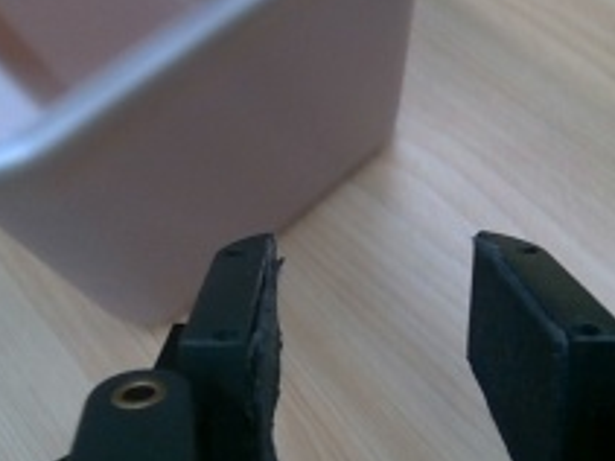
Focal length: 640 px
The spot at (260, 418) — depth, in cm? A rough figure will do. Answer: Approximately 8 centimeters.
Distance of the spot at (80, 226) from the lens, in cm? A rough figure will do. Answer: 16 centimeters from the camera.
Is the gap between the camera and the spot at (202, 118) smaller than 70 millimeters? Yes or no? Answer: No
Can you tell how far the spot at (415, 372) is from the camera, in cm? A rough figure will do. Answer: Approximately 24 centimeters.
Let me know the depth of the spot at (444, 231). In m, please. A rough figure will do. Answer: It's 0.26 meters away.
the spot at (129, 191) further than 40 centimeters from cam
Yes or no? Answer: No
